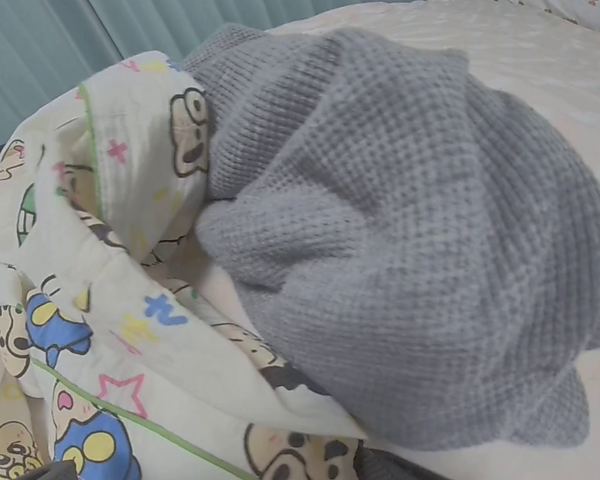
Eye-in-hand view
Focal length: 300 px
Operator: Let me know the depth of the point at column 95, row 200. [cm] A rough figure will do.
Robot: 8 cm
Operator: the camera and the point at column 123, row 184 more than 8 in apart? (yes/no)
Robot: no
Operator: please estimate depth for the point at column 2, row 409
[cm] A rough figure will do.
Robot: 7 cm
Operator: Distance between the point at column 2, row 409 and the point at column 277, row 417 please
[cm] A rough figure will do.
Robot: 13 cm
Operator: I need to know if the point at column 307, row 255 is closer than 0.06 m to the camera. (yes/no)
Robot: no
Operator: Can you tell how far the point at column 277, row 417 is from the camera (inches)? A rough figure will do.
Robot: 3 in
